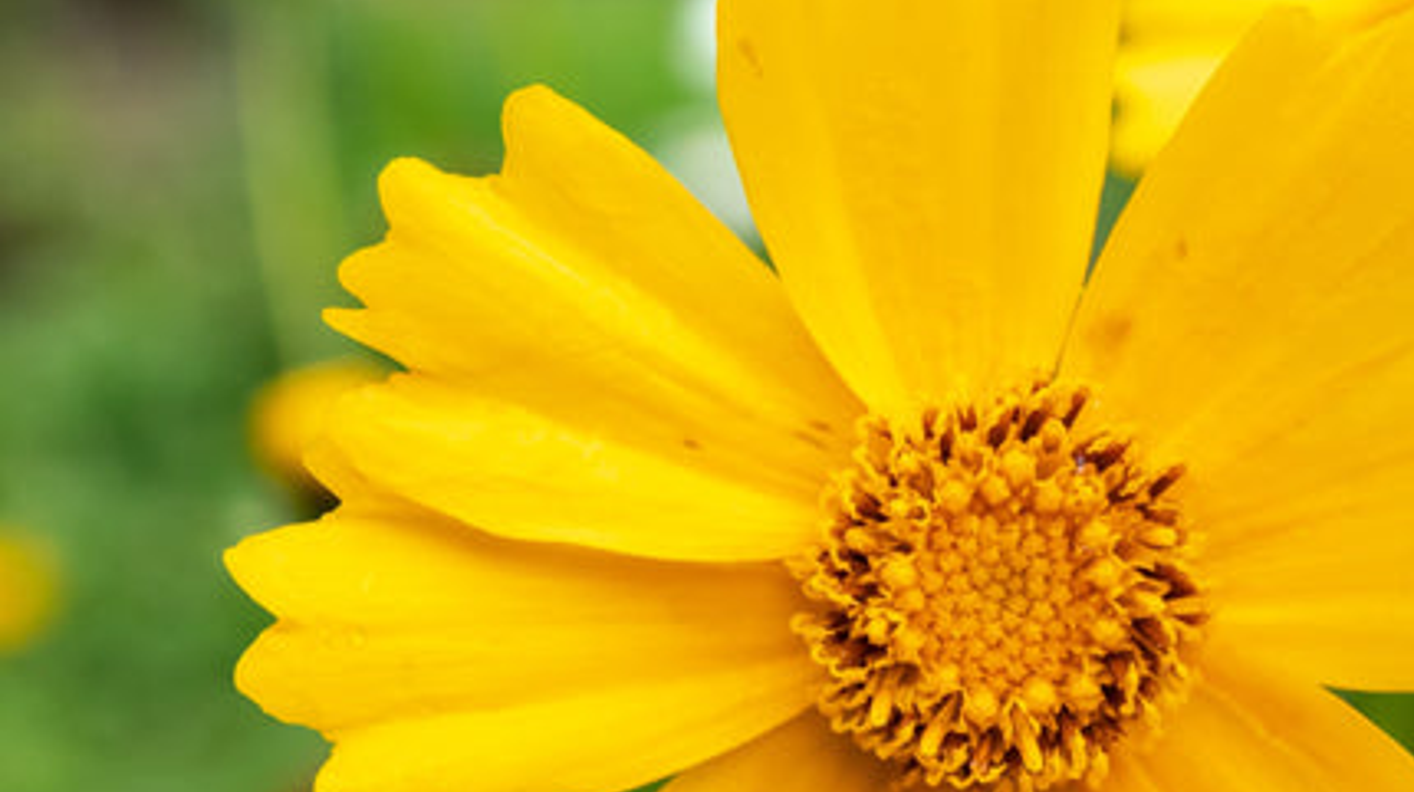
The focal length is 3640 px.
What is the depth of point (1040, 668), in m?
0.12
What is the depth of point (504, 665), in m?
0.12
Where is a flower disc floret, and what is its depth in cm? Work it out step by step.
Pixel: (1001, 593)
Edges: (938, 783), (1070, 386)
Apparent size = √((1070 − 938)² + (783 − 386)²) = 418 px
True size ≈ 1.4 cm
Distance = focal length × true size / apparent size = 3640 × 1.4 / 418 = 12.2 cm
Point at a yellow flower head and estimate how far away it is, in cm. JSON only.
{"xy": [994, 612], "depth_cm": 12.6}
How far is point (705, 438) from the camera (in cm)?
12.2
